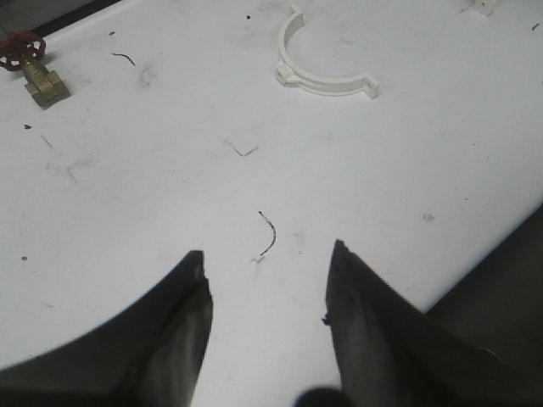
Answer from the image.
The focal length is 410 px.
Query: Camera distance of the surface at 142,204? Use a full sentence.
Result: From where the picture was taken, the surface at 142,204 is about 38.3 cm away.
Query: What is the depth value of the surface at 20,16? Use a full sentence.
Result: Relative to the camera, the surface at 20,16 sits at a depth of 46.8 cm.
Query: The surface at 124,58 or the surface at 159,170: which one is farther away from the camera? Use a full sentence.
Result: Checking the surface at 124,58 against the surface at 159,170, the farther from the camera turns out to be the surface at 124,58.
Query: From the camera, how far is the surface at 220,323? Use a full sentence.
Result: From where the picture was taken, the surface at 220,323 is about 33.0 cm away.
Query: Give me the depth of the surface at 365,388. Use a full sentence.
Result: The photo places the surface at 365,388 at a depth of 9.1 cm.
